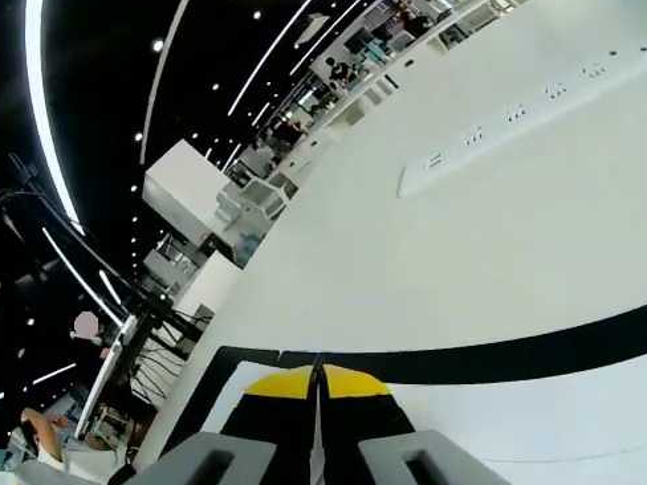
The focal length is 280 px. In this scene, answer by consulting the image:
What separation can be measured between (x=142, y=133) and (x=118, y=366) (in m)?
4.079

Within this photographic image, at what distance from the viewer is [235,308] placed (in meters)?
0.429

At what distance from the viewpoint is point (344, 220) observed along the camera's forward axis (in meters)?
0.310

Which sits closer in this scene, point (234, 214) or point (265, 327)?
point (265, 327)

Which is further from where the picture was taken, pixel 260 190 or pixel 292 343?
pixel 260 190

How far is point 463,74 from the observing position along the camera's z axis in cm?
33.5

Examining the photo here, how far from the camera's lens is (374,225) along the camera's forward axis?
23.7 cm

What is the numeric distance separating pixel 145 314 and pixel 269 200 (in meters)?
2.900

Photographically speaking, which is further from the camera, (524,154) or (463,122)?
(463,122)

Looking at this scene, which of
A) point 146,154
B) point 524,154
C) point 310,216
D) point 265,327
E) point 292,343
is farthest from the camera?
point 146,154

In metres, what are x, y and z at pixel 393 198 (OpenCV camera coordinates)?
(0.063, -0.040, 0.247)

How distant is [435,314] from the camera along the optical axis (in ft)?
0.395

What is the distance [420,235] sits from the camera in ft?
0.571

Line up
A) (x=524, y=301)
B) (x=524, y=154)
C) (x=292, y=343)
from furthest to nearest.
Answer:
(x=292, y=343) > (x=524, y=154) > (x=524, y=301)

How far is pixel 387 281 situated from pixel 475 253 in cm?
6.0

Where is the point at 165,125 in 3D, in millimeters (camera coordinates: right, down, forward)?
(-2531, -1914, 3705)

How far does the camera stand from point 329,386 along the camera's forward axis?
8.5 centimetres

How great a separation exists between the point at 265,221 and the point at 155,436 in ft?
11.041

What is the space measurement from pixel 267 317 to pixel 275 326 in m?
0.034

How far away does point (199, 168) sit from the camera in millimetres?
4324

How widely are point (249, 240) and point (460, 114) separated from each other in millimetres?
4017

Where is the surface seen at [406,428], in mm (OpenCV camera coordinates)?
(23, 50, 61)

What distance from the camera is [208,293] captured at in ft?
5.891
